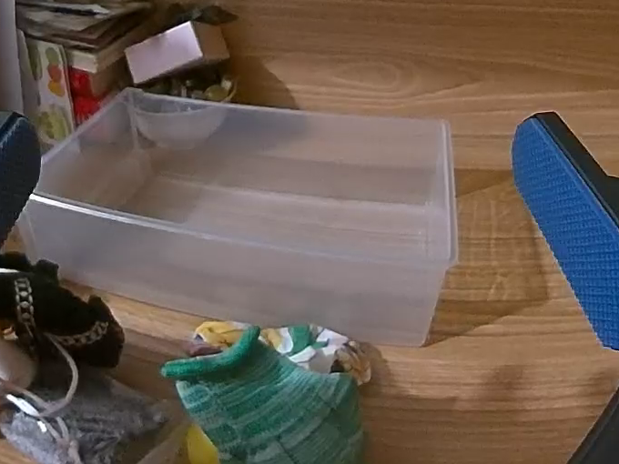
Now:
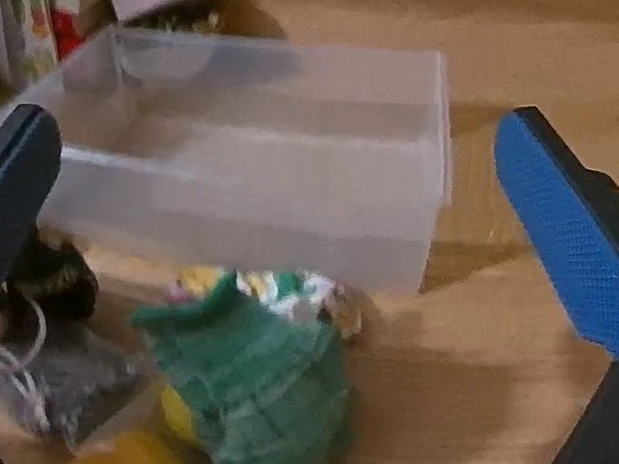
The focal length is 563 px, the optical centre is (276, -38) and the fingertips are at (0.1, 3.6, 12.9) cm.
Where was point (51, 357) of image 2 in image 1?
[81, 404]
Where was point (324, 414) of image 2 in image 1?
[342, 455]
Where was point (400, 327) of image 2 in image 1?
[408, 377]
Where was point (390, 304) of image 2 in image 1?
[398, 357]
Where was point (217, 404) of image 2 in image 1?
[244, 445]
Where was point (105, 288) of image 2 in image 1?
[130, 341]
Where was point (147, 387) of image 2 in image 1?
[173, 431]
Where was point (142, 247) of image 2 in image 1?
[159, 301]
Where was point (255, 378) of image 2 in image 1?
[280, 422]
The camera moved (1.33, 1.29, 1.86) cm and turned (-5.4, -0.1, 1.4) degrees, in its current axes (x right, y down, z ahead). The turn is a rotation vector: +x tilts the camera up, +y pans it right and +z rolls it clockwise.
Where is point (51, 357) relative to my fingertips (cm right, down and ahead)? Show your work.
In image 1: (81, 404)
Lens distortion: too large to triangulate
Estimated depth ~ 18.6 cm
Right of the camera ~ -9.8 cm
Down from the camera ~ 17.2 cm
Offset = (right, down, depth) - fingertips = (-9.8, 17.2, 18.6) - (0.1, 3.6, 12.9) = (-9.9, 13.6, 5.7) cm
Would the fingertips close on that exact spot? no
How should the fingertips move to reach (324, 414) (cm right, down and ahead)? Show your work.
In image 1: (342, 455)
Lens distortion: too large to triangulate
Estimated depth ~ 15.6 cm
Right of the camera ~ 1.8 cm
Down from the camera ~ 16.5 cm
Offset = (right, down, depth) - fingertips = (1.8, 16.5, 15.6) - (0.1, 3.6, 12.9) = (1.7, 12.9, 2.7) cm
Would the fingertips close on that exact spot? no
